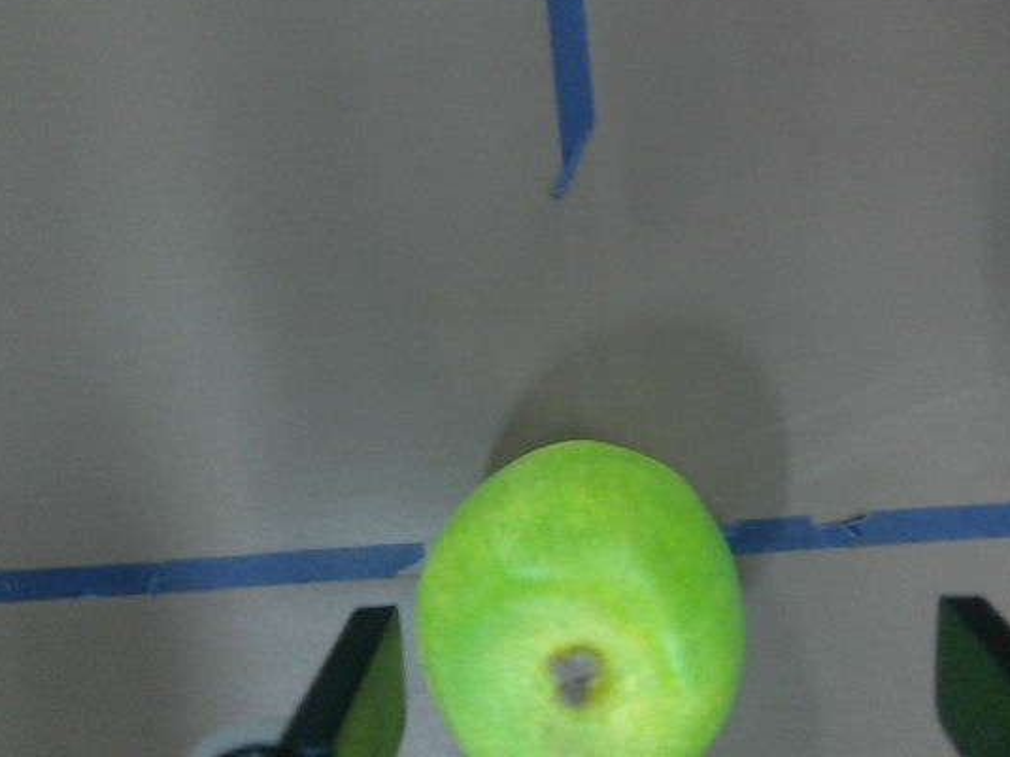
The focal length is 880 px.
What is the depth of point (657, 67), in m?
0.231
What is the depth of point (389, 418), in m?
0.248
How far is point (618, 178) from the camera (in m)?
0.235
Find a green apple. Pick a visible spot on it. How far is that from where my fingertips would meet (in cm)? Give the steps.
Where the fingertips would meet: pixel (663, 620), depth ≈ 16.0 cm
Green apple: pixel (580, 606), depth ≈ 17.8 cm
Ahead = object depth − fingertip depth = 17.8 − 16.0 = 1.8 cm
Right of the fingertips ≈ -1.5 cm
Down from the fingertips ≈ 0.4 cm
Distance = √(ahead² + right² + down²) = √(1.8² + (-1.5)² + 0.4²) = 2.4 cm
